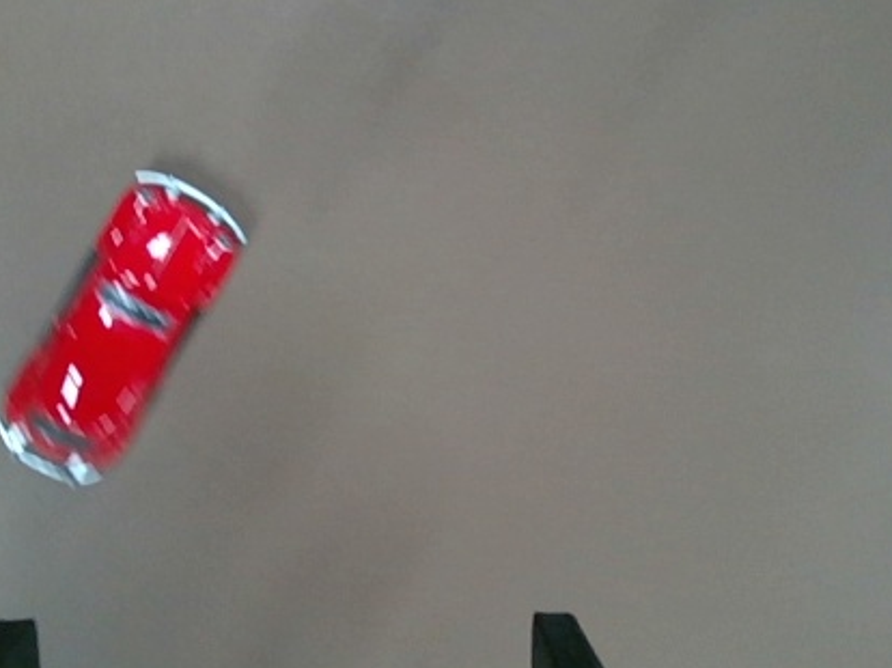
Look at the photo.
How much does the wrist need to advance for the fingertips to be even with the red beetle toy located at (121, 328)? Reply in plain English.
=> Still 12.5 cm.
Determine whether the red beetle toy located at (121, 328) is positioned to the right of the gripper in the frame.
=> no
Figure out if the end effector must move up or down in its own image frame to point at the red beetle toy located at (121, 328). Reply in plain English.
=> That's a move up.
